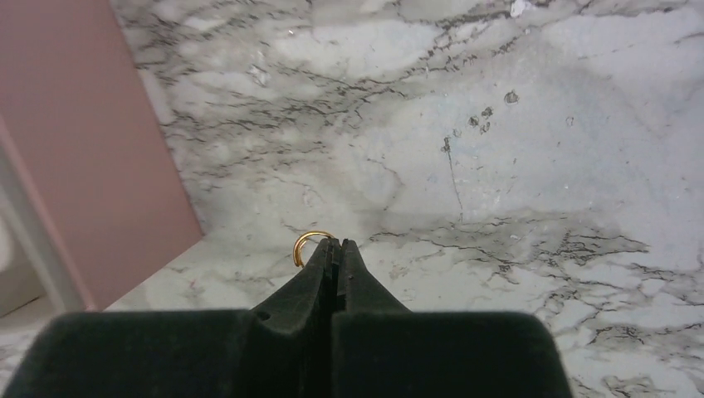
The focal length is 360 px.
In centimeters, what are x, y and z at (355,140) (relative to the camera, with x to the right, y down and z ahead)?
(0.1, -3.0, 18.1)

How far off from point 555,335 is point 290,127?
0.181 meters

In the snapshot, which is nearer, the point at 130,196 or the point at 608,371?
the point at 130,196

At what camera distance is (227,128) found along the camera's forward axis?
189 mm

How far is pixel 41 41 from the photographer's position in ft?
0.461

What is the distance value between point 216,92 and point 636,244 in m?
0.223

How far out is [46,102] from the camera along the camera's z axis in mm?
136

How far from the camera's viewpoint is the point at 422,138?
17.5cm

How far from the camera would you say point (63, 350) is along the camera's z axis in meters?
0.031

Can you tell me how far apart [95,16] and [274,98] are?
0.298ft

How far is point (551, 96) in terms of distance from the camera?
0.161 metres

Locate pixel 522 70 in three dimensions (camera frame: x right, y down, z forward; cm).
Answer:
(7.5, -5.9, 15.9)

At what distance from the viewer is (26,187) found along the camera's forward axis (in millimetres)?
124

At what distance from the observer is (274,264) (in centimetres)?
21.0

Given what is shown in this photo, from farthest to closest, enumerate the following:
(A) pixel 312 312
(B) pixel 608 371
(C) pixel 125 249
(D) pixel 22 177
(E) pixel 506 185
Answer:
(B) pixel 608 371
(E) pixel 506 185
(C) pixel 125 249
(D) pixel 22 177
(A) pixel 312 312

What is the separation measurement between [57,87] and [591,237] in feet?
0.809

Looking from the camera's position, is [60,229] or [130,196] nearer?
[60,229]
